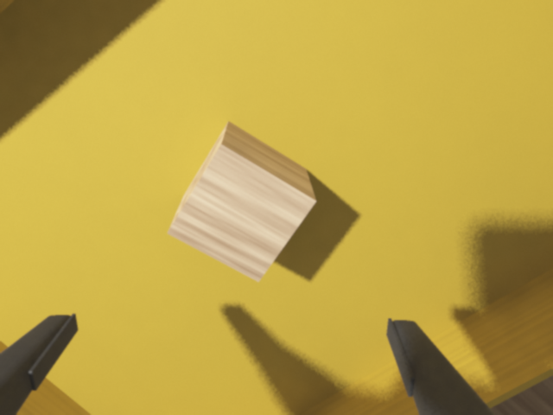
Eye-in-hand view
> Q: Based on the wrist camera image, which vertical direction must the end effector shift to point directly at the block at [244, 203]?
up
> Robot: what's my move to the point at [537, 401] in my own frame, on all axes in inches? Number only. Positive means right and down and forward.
(+4.8, +3.4, +2.7)
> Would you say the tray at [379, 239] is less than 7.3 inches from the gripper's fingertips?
Yep.
